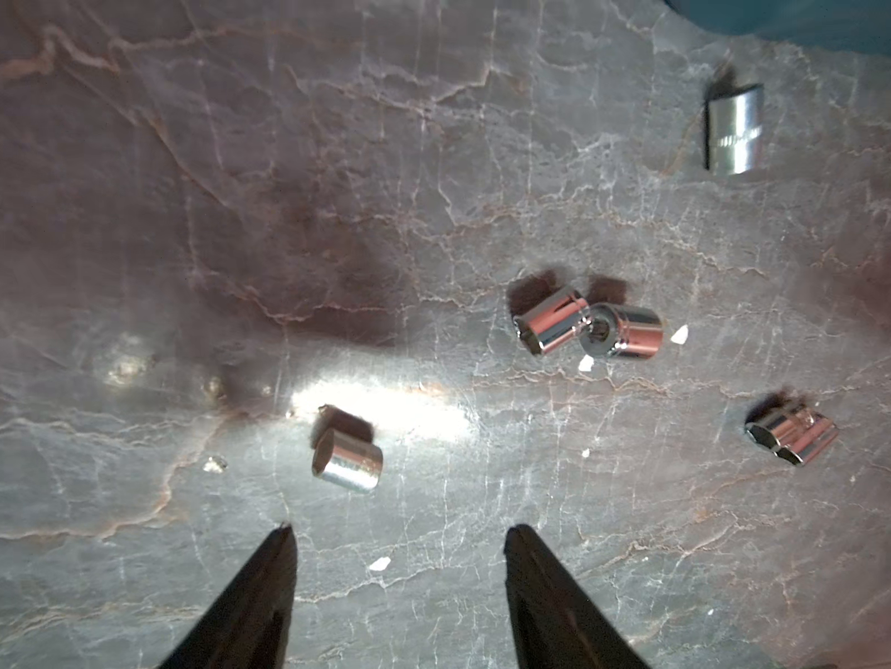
The estimate for the length of the shiny socket at column 347, row 461 is 23 mm.
The depth of the shiny socket at column 347, row 461 is 121 mm.
